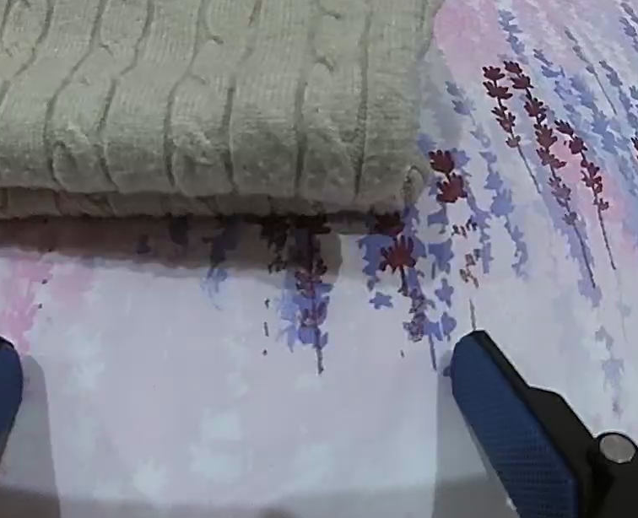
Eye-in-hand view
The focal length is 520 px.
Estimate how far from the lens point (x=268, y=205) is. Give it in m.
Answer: The camera is 0.120 metres from point (x=268, y=205).
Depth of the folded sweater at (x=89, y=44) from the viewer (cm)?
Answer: It's about 11.2 centimetres away.
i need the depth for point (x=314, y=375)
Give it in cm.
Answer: Depth: 11.7 centimetres.
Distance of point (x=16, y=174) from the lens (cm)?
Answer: 9.6 centimetres from the camera.
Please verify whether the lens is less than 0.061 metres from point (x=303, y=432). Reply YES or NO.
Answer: NO.
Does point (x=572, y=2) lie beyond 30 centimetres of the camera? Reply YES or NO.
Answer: NO.
